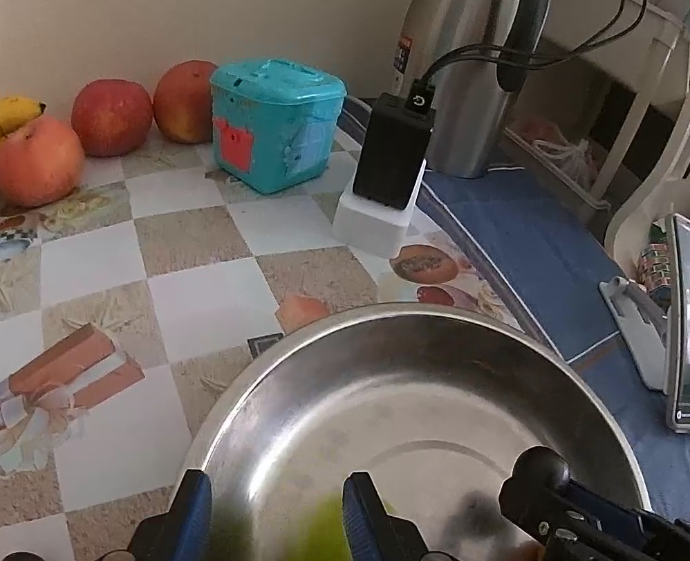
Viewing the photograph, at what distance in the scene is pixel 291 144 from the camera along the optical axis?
0.289m

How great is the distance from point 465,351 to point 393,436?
0.061 meters

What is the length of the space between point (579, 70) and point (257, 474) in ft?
2.638

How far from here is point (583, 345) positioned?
11.05 inches

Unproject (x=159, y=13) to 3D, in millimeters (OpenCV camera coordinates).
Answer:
(-163, -278, 334)

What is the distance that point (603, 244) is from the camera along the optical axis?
0.429 m

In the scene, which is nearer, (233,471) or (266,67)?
(233,471)

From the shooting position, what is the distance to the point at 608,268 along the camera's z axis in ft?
1.229

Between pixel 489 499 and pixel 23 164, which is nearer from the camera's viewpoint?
pixel 489 499

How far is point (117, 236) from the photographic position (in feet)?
0.817

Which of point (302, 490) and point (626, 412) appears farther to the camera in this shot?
point (626, 412)

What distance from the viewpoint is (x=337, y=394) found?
0.197m

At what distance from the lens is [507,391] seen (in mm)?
219

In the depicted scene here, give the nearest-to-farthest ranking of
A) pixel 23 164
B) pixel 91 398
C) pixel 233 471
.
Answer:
pixel 233 471 < pixel 91 398 < pixel 23 164

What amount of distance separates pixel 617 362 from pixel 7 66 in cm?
59.0

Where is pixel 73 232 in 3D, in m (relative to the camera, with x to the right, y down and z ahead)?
(-0.180, -0.041, 0.246)

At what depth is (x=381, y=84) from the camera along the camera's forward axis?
516 millimetres

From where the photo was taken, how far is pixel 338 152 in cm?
38.5

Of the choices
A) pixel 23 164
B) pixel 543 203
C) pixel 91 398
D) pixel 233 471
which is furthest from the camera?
pixel 543 203

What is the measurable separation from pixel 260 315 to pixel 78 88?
0.325 metres

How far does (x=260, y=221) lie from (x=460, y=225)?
16.1cm

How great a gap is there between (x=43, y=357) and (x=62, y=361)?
0.013 metres

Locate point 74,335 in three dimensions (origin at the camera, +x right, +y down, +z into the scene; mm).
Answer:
(-143, 24, 192)
